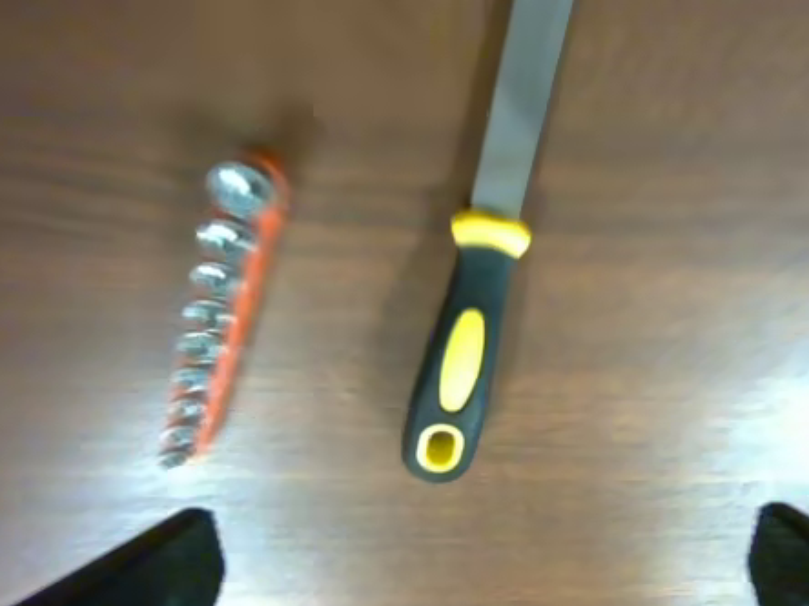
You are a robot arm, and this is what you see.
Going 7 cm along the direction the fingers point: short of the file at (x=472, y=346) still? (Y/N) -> Y
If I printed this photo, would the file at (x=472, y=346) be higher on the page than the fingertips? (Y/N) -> Y
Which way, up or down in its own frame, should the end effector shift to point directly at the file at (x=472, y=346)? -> down
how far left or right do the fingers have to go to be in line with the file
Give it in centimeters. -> left by 0.5
